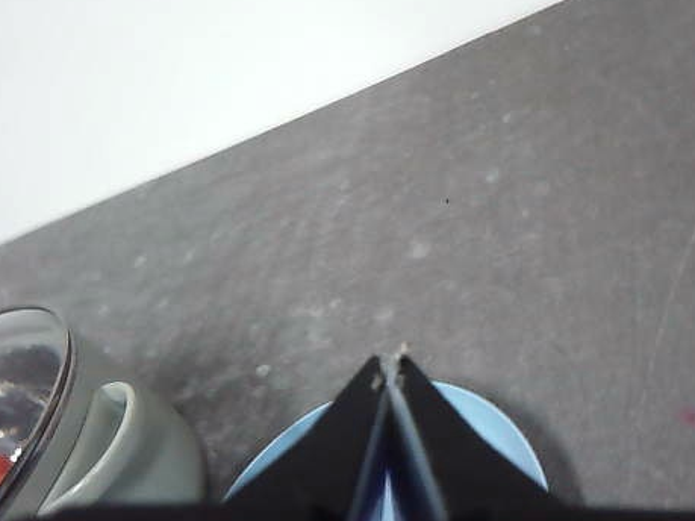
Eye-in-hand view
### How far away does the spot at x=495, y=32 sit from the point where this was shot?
72.6 centimetres.

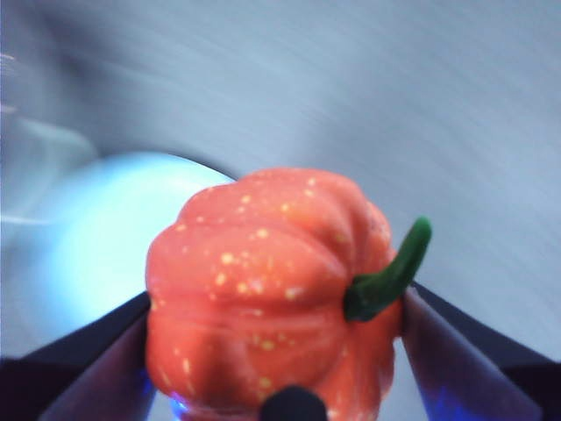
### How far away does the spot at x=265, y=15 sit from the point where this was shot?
45.6 centimetres.

